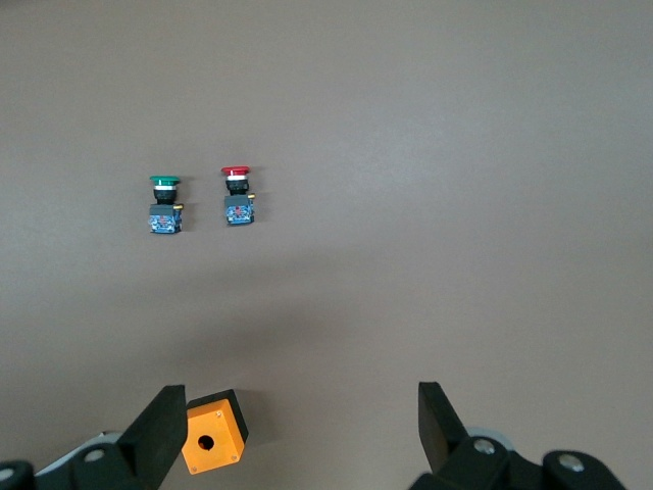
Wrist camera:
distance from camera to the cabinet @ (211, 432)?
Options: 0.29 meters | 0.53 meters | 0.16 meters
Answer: 0.53 meters
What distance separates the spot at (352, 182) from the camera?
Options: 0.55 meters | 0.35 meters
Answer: 0.55 meters
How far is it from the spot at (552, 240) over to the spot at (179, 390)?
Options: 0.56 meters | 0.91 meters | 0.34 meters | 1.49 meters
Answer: 0.56 meters
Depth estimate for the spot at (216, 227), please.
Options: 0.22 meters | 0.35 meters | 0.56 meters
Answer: 0.56 meters
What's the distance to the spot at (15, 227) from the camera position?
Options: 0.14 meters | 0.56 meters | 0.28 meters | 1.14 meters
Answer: 0.56 meters
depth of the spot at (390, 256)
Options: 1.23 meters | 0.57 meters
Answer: 0.57 meters
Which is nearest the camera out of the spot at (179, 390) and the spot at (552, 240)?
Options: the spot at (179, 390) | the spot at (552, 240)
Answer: the spot at (179, 390)
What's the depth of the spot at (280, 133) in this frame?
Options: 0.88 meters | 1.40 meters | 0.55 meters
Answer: 0.55 meters
